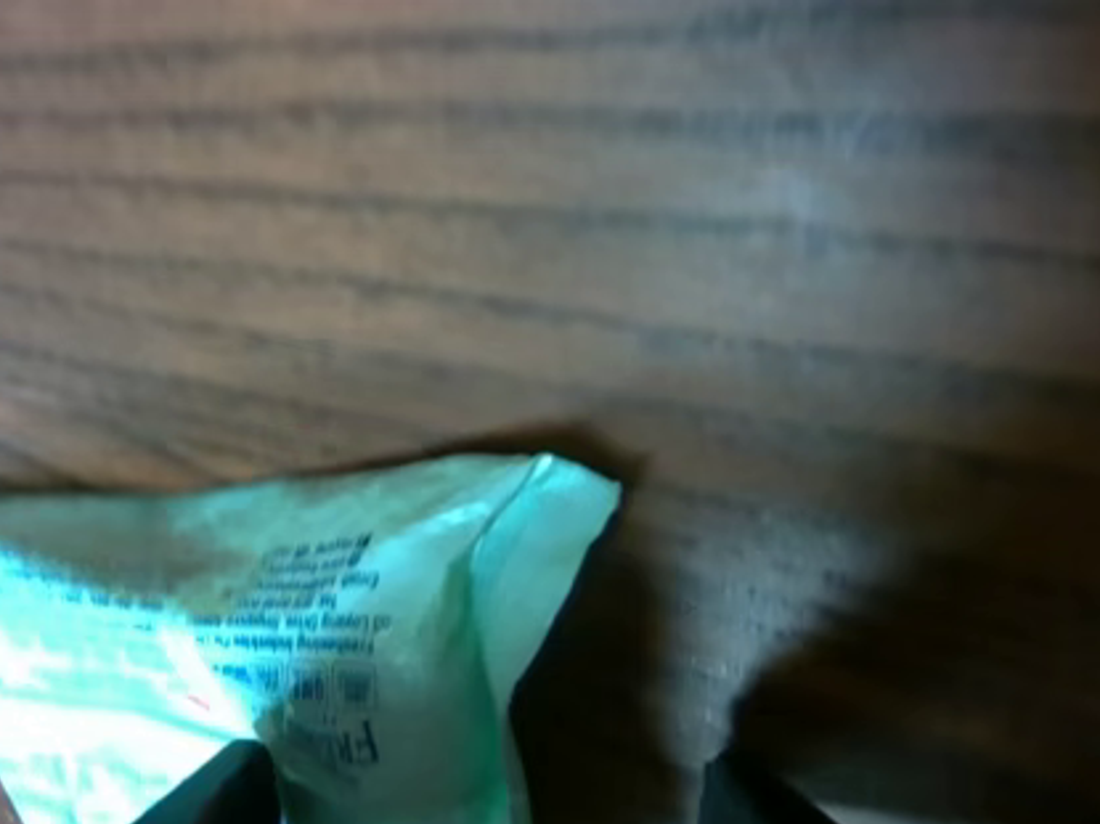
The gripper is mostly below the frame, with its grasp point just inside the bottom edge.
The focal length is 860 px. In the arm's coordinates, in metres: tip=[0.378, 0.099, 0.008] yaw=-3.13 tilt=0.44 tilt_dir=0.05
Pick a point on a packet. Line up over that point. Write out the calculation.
Packet: at (308, 613)
Spot straight below the gripper: (501, 781)
Error right in the image ≈ -0.024 m
Error up in the image ≈ 0.016 m
Image right, in the arm's axes = (cos(yaw), sin(yaw)) = (cos(-3.13), sin(-3.13)) = (-1.000, -0.012)
Image up, in the arm's axes = (-sin(yaw), cos(yaw)) = (0.012, -1.000)
Move = error right · image right + error up · image up = -0.024 · (-1.000, -0.012) + 0.016 · (0.012, -1.000) = (0.024, -0.016) m
New position = tip + move = (0.378, 0.099) + (0.024, -0.016) = (0.402, 0.083) m
Distance to move = √(0.024² + (-0.016)²) = 0.029 m
Already lined up (within 0.02 m)? 0.029 ≥ 0.02, so no
